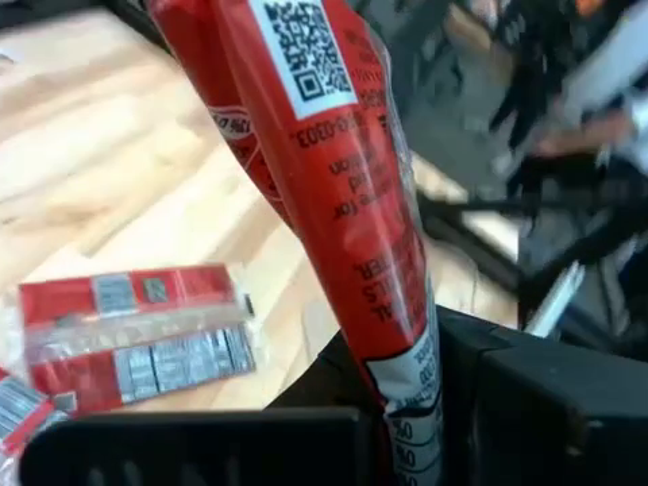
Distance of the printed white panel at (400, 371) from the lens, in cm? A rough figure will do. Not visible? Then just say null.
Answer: 6 cm.
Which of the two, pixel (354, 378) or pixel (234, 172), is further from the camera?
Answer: Pixel (234, 172).
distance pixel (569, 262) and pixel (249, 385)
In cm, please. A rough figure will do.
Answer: 47 cm.
